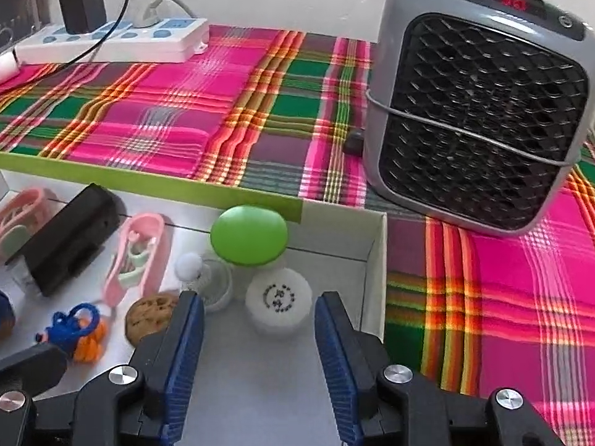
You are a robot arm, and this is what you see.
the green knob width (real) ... 0.032 meters
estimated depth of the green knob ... 0.158 meters
